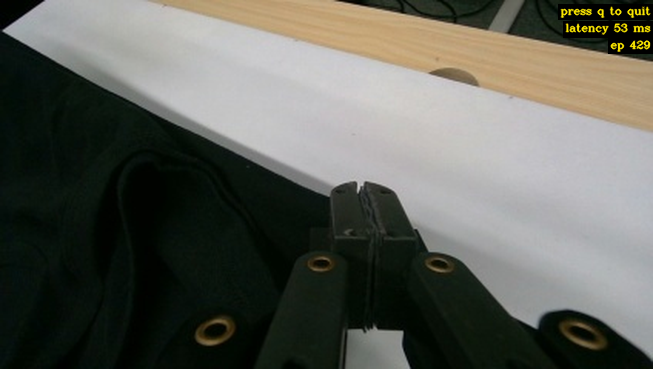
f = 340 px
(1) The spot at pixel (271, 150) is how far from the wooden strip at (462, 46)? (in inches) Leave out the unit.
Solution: 8.1
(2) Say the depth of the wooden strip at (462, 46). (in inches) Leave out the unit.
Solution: 12.3
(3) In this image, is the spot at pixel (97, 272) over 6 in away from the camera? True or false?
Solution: True
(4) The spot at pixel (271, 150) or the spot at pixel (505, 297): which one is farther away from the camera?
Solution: spot at pixel (271, 150)
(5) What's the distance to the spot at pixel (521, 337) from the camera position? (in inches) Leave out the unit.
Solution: 2.0
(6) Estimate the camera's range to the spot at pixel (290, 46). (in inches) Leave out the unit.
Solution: 12.6
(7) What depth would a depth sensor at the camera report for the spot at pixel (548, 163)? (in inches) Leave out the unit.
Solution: 8.3
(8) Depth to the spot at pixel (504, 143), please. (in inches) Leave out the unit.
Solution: 8.9
